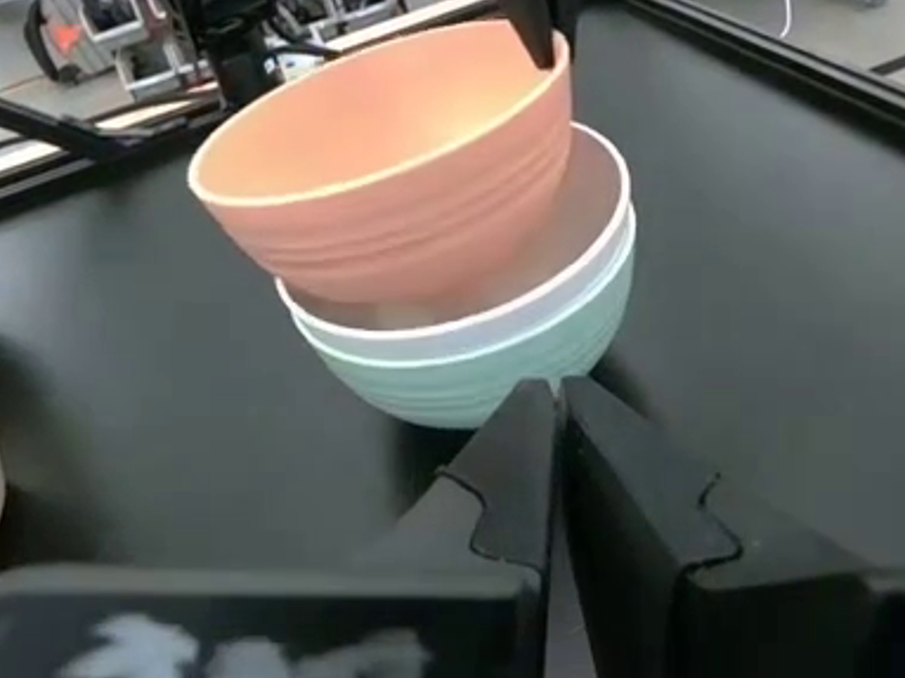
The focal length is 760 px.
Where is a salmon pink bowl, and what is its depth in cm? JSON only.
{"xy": [376, 178], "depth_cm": 22.8}
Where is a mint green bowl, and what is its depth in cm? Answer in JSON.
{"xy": [440, 393], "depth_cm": 27.3}
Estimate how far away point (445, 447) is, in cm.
33.4
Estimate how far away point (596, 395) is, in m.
0.097
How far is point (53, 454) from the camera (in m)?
0.395
